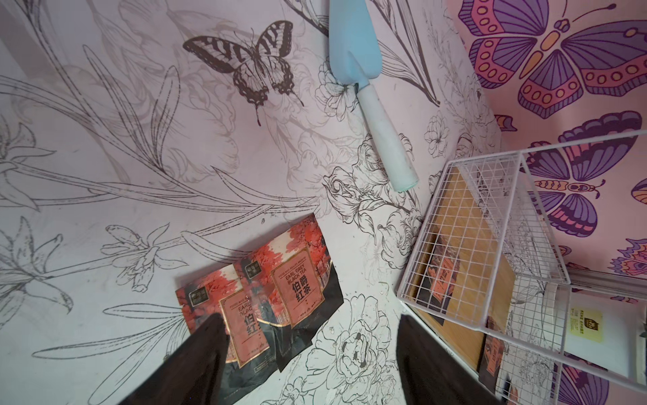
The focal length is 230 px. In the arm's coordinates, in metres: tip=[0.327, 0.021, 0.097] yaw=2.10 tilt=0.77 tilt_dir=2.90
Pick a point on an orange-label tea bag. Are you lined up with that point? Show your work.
Orange-label tea bag: pixel (295, 274)
Where the gripper would land, going straight down: (251, 280)
Offset right in the image ≈ 0.035 m
Offset up in the image ≈ -0.001 m
Image right, in the arm's axes = (cos(yaw), sin(yaw)) = (cos(2.10), sin(2.10)) = (-0.505, 0.863)
Image up, in the arm's axes = (-sin(yaw), cos(yaw)) = (-0.863, -0.505)
Move = offset right · image right + offset up · image up = 0.035 · (-0.505, 0.863) + (-0.001) · (-0.863, -0.505) = (-0.017, 0.031) m
Target = tip + move = (0.327, 0.021) + (-0.017, 0.031) = (0.310, 0.052) m
Distance to move = √((-0.017)² + 0.031²) = 0.035 m
Lined up (within 0.02 m)? 0.035 ≥ 0.02, so no
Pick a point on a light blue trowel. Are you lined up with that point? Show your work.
Light blue trowel: pixel (356, 56)
Where the gripper would land, going straight down: (251, 280)
Offset right in the image ≈ 0.103 m
Offset up in the image ≈ 0.189 m
Image right, in the arm's axes = (cos(yaw), sin(yaw)) = (cos(2.10), sin(2.10)) = (-0.505, 0.863)
Image up, in the arm's axes = (-sin(yaw), cos(yaw)) = (-0.863, -0.505)
Move = offset right · image right + offset up · image up = 0.103 · (-0.505, 0.863) + 0.189 · (-0.863, -0.505) = (-0.215, -0.007) m
Target = tip + move = (0.327, 0.021) + (-0.215, -0.007) = (0.112, 0.014) m
Distance to move = √((-0.215)² + (-0.007)²) = 0.215 m
Lined up (within 0.02 m)? 0.215 ≥ 0.02, so no
